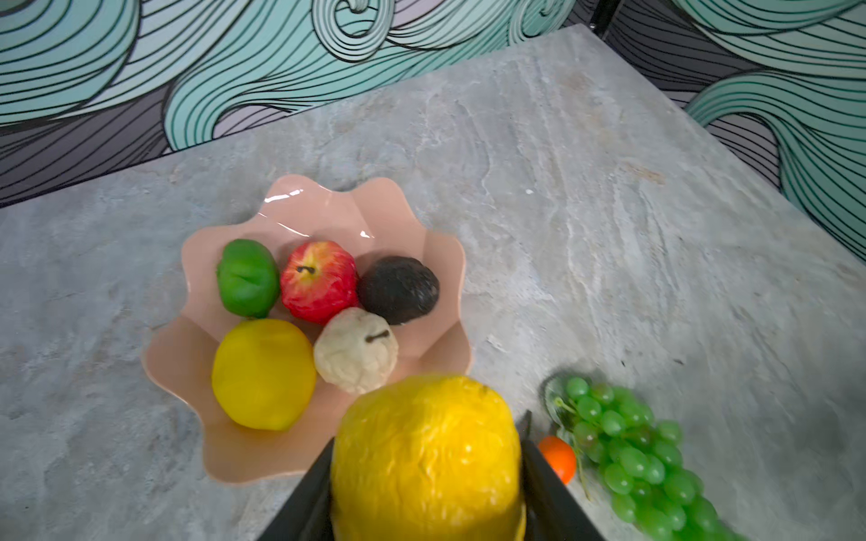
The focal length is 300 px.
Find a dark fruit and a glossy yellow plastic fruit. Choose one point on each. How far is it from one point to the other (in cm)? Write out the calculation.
Dark fruit: at (398, 288), depth: about 24.3 cm
Glossy yellow plastic fruit: at (425, 465), depth: about 6.5 cm
Difference in the image plane: about 3.7 cm
Depth difference = 24.3 - 6.5 = 17.8 cm
Straight-line distance = sqrt(difference in the image plane^2 + depth difference^2) = sqrt(3.7^2 + 17.8^2) = 18.2 cm
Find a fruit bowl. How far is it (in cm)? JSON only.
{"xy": [365, 218], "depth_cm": 31.4}
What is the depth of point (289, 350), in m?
0.226
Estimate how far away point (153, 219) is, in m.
0.344
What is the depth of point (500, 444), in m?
0.073
